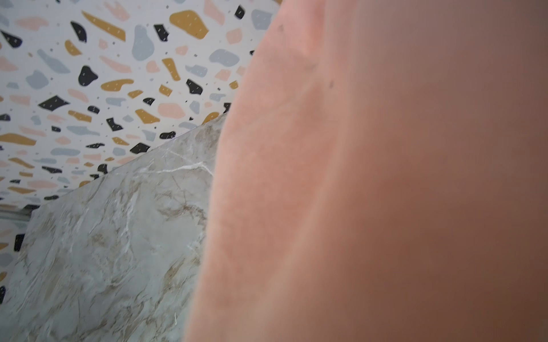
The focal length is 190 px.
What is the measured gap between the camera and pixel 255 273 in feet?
0.320

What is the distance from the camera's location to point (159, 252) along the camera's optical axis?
1.350ft

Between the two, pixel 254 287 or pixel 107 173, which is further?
pixel 107 173

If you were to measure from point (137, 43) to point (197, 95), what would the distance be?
0.142 m

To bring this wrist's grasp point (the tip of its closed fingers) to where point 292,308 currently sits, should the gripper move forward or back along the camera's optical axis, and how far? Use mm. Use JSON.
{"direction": "back", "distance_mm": 20}

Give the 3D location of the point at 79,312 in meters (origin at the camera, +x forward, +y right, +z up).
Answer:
(0.430, -0.426, -0.300)

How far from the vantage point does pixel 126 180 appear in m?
0.541

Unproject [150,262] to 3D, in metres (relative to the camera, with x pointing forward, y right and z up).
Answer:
(0.411, -0.255, -0.187)

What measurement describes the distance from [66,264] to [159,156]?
1.158 feet

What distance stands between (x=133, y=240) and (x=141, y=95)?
316 millimetres

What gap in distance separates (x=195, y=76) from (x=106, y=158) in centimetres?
38.3

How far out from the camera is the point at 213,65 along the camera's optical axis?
0.417 metres

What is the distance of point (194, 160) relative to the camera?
0.474 m

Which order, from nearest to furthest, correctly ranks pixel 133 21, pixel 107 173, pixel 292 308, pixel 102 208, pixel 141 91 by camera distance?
1. pixel 292 308
2. pixel 133 21
3. pixel 141 91
4. pixel 102 208
5. pixel 107 173

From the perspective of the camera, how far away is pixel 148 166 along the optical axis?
1.734 ft

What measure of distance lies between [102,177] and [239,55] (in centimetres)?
53.8

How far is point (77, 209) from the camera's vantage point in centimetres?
57.2

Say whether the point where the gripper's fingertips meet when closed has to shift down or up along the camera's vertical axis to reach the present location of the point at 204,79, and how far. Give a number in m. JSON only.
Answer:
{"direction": "up", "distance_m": 0.241}

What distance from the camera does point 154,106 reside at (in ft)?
1.534

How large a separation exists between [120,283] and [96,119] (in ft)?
1.177

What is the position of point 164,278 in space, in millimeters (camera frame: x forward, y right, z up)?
(385, -211, -205)

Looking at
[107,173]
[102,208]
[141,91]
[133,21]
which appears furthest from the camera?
[107,173]

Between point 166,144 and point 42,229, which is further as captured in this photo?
point 42,229

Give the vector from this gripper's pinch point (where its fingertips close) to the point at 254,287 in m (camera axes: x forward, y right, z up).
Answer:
(-0.001, -0.007, -0.003)

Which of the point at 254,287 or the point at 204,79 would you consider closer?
the point at 254,287

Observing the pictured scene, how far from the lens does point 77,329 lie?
415 mm

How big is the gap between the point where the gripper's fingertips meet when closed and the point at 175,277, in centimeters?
37.0
